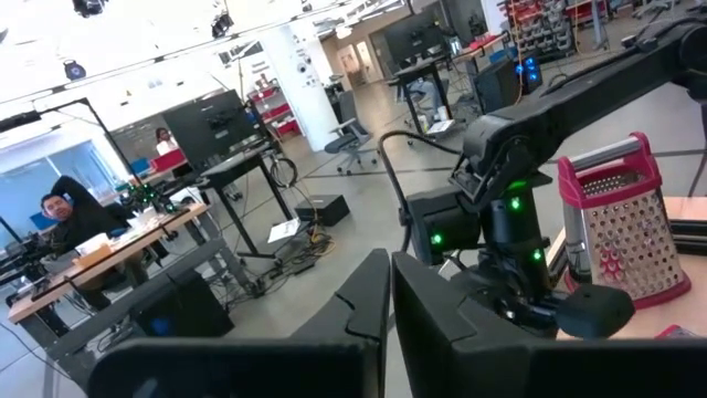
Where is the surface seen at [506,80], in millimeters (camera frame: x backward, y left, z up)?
(-4166, -1754, 1431)

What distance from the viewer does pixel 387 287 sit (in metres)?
0.08

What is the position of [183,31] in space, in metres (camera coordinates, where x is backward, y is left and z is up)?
(-4.638, 2.262, 2.235)

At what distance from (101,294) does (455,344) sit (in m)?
2.95

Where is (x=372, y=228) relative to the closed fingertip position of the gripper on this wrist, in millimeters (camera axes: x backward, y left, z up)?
(-3003, -129, -205)

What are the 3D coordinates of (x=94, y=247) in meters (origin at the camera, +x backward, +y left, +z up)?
(-2.452, 1.817, -0.309)

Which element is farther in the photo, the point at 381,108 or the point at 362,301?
the point at 381,108

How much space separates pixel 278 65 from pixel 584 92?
5.40 meters

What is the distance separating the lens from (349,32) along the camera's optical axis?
18.351ft

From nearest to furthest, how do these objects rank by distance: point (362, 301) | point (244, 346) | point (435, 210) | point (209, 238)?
point (244, 346) → point (362, 301) → point (435, 210) → point (209, 238)

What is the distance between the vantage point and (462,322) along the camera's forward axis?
64 mm

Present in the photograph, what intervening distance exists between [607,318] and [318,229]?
10.528 ft

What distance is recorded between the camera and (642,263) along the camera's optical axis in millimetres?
507

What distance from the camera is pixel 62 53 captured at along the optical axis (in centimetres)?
407.8

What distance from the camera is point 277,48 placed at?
16.869 ft

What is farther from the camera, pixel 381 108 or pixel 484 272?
pixel 381 108

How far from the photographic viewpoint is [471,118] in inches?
179.34

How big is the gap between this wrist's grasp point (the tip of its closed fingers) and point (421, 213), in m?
0.26

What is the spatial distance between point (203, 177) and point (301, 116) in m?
2.78

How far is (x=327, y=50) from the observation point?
5678 mm

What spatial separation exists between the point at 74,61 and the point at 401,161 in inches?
158.10

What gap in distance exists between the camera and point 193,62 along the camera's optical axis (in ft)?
15.93

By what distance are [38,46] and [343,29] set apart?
3.81 metres

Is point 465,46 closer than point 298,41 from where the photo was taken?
Yes

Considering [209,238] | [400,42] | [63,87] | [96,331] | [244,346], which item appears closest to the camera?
[244,346]

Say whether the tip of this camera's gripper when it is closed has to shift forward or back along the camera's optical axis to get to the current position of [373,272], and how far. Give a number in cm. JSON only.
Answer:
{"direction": "back", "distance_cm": 2.1}

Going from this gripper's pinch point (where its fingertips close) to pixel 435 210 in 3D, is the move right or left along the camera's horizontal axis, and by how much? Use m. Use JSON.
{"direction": "right", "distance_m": 0.070}
